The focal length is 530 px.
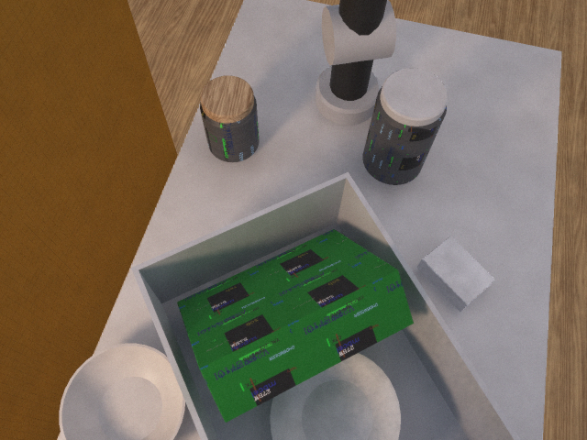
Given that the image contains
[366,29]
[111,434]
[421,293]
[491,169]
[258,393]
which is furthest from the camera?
[491,169]

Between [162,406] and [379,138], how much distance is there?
409 millimetres

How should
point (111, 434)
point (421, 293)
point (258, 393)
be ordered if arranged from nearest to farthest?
point (258, 393), point (421, 293), point (111, 434)

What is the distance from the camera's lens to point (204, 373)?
47.1 cm

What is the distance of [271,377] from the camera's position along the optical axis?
0.495 m

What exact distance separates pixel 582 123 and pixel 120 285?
1404 mm

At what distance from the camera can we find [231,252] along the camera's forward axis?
0.628 meters

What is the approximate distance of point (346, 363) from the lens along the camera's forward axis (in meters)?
0.586

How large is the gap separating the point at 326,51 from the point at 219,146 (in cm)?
18.8

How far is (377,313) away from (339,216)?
0.646ft

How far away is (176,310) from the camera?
65.4 cm

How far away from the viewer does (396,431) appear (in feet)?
1.755

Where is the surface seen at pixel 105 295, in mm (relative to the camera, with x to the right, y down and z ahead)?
(-441, 178, 1252)

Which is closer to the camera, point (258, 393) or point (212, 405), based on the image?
point (258, 393)

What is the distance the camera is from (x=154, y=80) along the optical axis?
1.644 meters

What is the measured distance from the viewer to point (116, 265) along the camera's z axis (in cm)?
127.3

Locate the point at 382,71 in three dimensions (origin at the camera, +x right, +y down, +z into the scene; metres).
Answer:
(0.138, -0.233, 0.832)

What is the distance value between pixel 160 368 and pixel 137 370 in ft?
0.099

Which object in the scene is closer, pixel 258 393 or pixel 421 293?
pixel 258 393

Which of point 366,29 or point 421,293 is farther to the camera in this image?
point 366,29

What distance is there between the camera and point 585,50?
172.9 centimetres

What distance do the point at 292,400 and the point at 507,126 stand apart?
0.507 m

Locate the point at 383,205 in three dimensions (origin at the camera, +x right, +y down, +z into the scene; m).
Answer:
(0.123, -0.019, 0.727)
